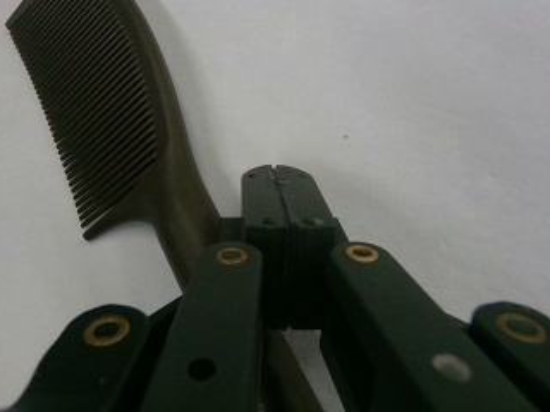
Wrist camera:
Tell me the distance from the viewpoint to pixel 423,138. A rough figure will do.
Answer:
11 cm
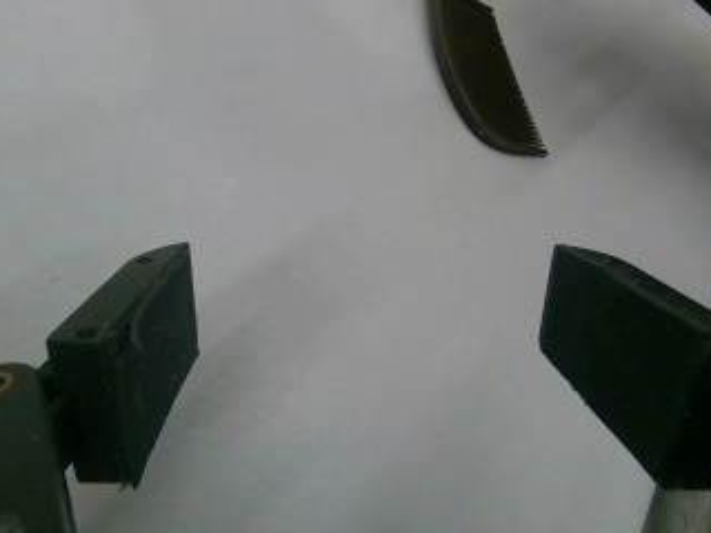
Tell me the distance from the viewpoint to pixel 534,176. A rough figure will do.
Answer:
25 cm
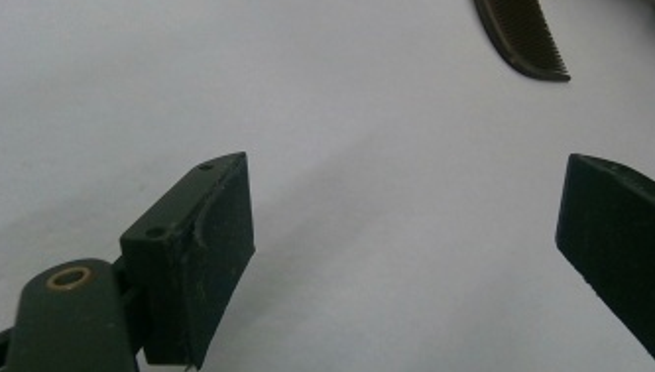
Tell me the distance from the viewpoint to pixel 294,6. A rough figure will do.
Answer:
20 cm
